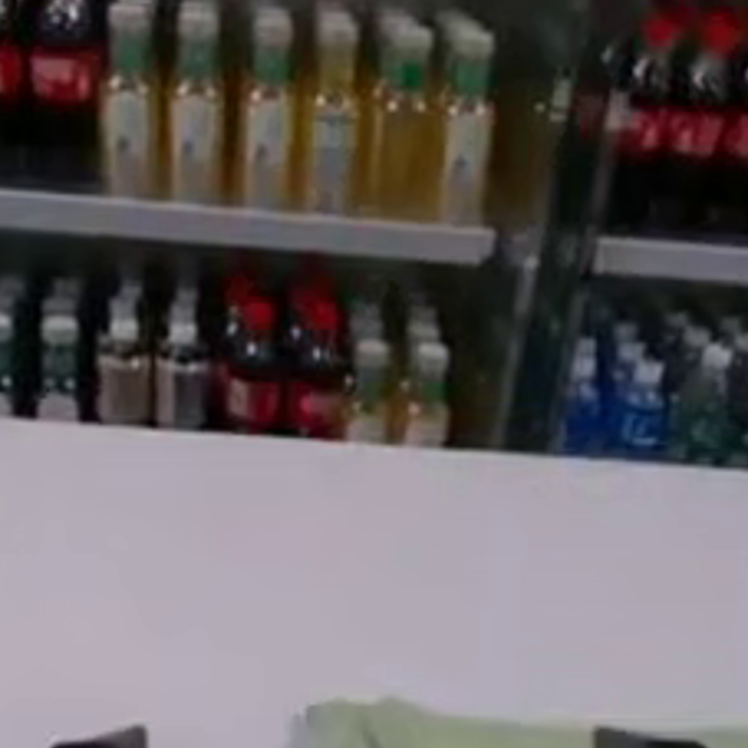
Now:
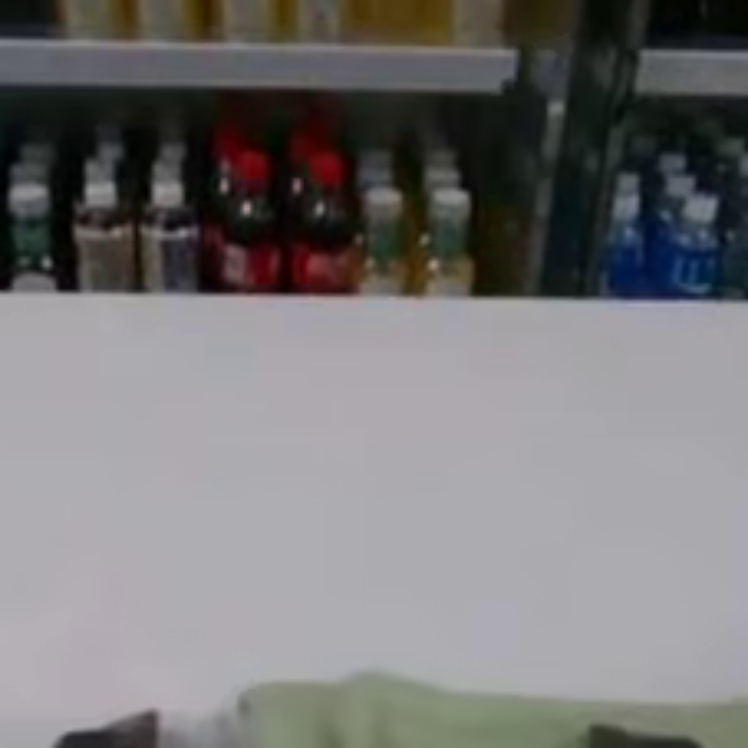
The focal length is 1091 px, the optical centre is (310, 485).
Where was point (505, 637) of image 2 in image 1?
[473, 683]
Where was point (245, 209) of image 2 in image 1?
[250, 349]
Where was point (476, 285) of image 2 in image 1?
[451, 427]
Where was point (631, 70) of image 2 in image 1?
[590, 253]
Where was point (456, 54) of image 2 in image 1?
[442, 231]
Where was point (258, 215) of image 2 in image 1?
[261, 355]
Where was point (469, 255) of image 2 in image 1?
[446, 401]
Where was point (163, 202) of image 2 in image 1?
[178, 339]
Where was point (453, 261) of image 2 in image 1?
[431, 406]
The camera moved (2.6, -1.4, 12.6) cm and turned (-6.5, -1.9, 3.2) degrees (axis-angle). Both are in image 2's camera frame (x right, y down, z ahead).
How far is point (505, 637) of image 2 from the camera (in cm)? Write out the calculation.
In image 1: (473, 683)
Lens distortion: small
Without the rotation = (473, 683) rotated by (6.5, 1.9, -3.2) degrees = (515, 548)
Parallax in y = 548 − 637 = -89 px
Pixels from centre = 548 − 485 = 63 px
Depth = (focal length × move down − pixels from centre × move ahead) / parallax = (1091 × (-1.4) − 63 × 12.6) / (-89) = (-1527.4 − 793.8) / (-89) = -2321.2 / (-89) = 26.1 cm
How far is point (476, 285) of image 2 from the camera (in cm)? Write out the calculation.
In image 1: (451, 427)
Lens distortion: small
Without the rotation = (451, 427) rotated by (6.5, 1.9, -3.2) degrees = (483, 292)
Parallax in x = 483 − 476 = 7 px, too small to triangulate
Estimated depth ≈ 119.2 cm
